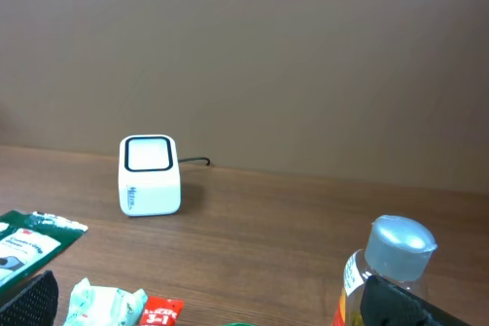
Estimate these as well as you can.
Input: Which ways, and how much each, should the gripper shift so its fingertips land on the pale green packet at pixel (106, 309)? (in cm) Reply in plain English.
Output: Relative to the jaws and in their own frame, the pale green packet at pixel (106, 309) is 8.9 centimetres to the left, 14.5 centimetres down and 12.4 centimetres forward.
